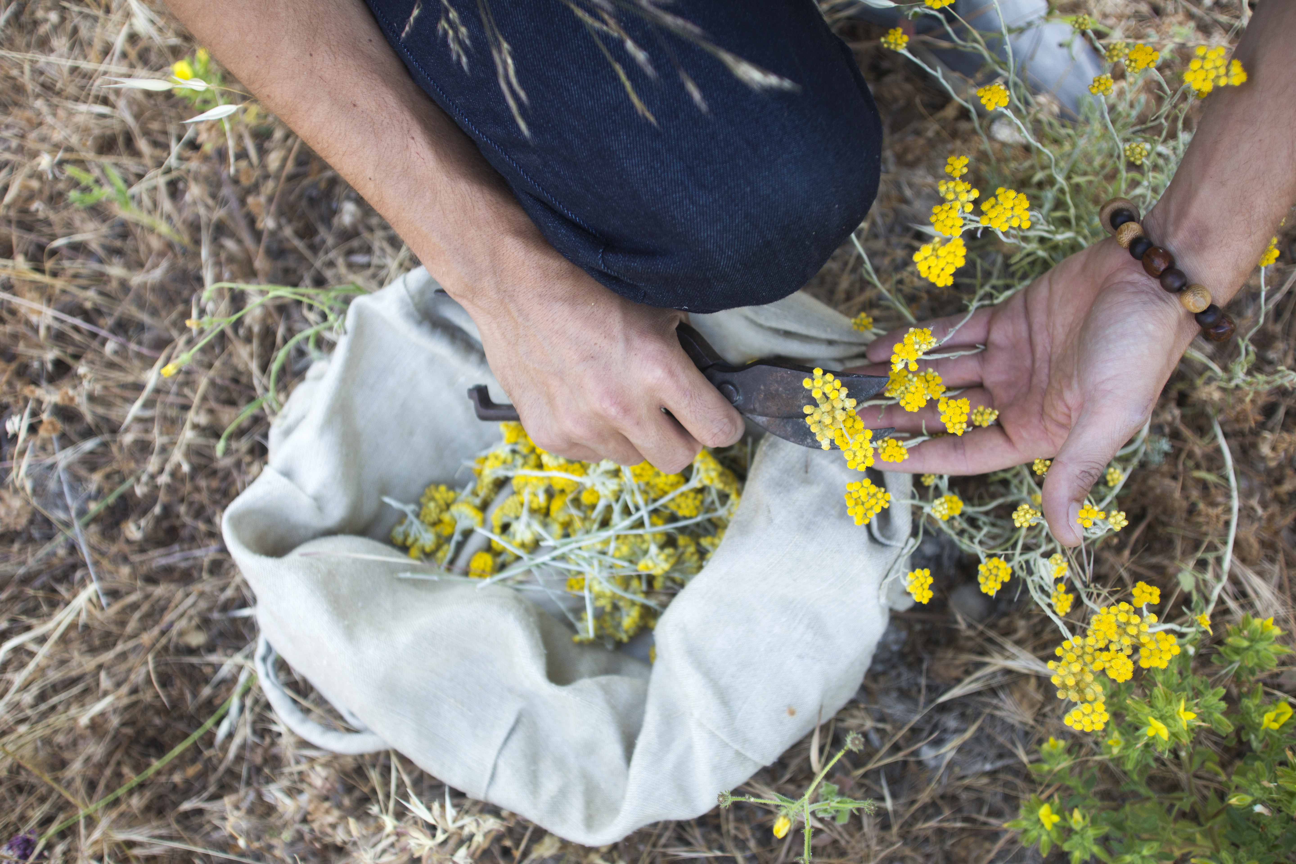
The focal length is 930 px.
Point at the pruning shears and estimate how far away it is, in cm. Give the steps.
Location: (744, 390)
Opposite edges: (468, 390), (880, 390)
Apparent size = 880 - 468 = 412 px
True size ≈ 19.5 cm
Depth = focal length × true size / apparent size = 930 × 19.5 / 412 = 44.0 cm
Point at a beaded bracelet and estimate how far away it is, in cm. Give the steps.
Location: (1164, 268)
Opposite edges: (1104, 203), (1229, 338)
Apparent size = √((1229 - 1104)² + (338 - 203)²) = 184 px
True size ≈ 7.8 cm
Depth = focal length × true size / apparent size = 930 × 7.8 / 184 = 39.4 cm
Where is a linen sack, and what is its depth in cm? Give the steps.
Location: (518, 652)
Opposite edges: (223, 522), (871, 657)
Apparent size = √((871 - 223)² + (657 - 522)²) = 662 px
True size ≈ 34.5 cm
Depth = focal length × true size / apparent size = 930 × 34.5 / 662 = 48.5 cm
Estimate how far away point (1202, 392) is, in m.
0.524
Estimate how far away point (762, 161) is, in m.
0.395
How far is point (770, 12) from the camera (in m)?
0.394
